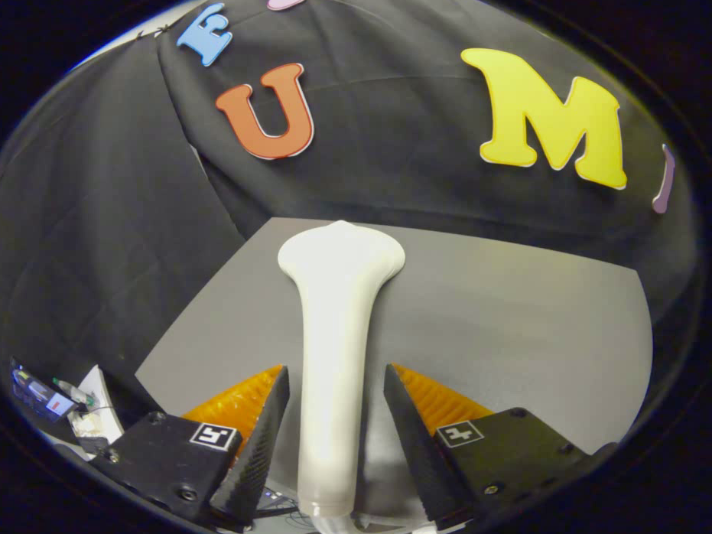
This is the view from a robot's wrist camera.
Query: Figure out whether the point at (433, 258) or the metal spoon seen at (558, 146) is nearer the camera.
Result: Not in the image
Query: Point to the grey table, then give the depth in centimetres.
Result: (515, 330), 17 cm
